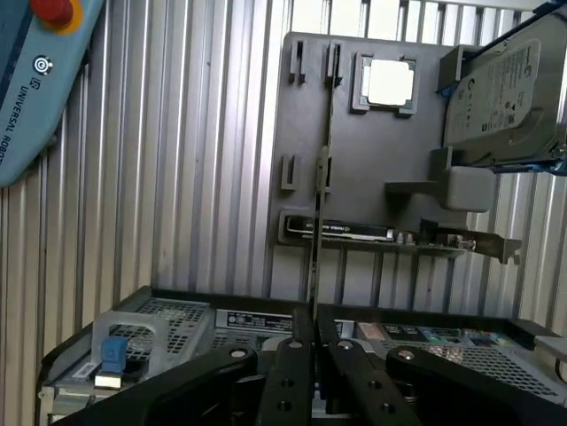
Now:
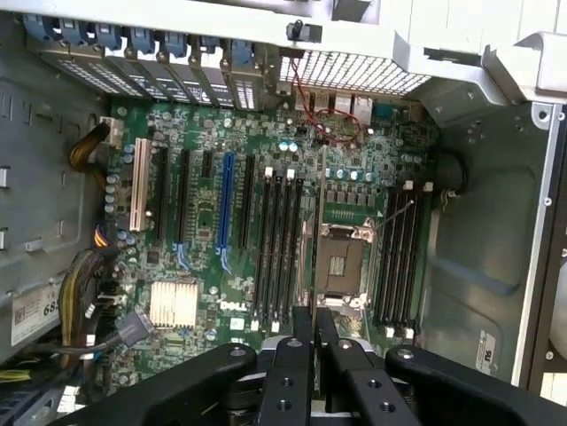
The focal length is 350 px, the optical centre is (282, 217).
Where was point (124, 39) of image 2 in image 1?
hidden
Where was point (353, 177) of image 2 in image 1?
hidden
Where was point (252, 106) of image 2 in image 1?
hidden
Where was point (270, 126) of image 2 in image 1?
hidden
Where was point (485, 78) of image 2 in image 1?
out of view
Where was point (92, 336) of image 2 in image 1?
out of view
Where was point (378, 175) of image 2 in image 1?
hidden
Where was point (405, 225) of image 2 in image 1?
out of view
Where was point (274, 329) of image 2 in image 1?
out of view
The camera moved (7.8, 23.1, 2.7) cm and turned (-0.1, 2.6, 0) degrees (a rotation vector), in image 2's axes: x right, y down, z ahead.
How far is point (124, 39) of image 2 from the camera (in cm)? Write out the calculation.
Same point in image 1: hidden, so can't triangulate
Depth: about 21.3 cm
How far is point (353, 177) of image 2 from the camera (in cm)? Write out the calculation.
Same point in image 1: hidden, so can't triangulate
Depth: about 34.0 cm
